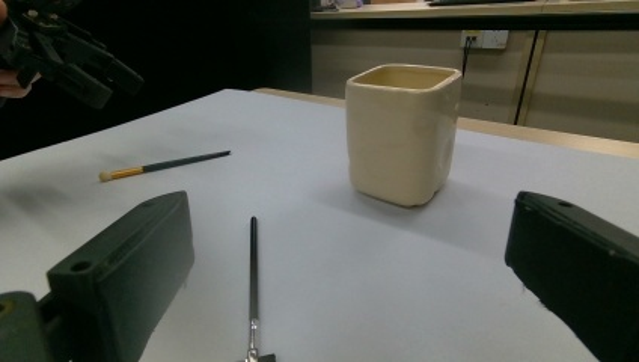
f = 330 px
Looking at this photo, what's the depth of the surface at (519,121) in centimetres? 136.0 centimeters
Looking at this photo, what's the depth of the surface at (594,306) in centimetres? 6.4 centimeters
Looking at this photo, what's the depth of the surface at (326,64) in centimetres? 177.6 centimeters
